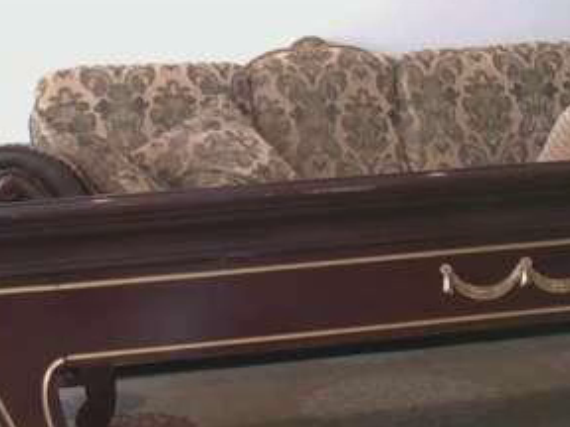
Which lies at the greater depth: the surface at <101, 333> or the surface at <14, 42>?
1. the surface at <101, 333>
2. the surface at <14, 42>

2

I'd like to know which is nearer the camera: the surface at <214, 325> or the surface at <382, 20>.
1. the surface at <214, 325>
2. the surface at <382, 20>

1

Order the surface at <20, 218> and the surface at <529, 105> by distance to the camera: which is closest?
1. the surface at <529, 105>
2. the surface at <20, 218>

2

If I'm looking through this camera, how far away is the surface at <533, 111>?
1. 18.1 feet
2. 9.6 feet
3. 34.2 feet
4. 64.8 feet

2

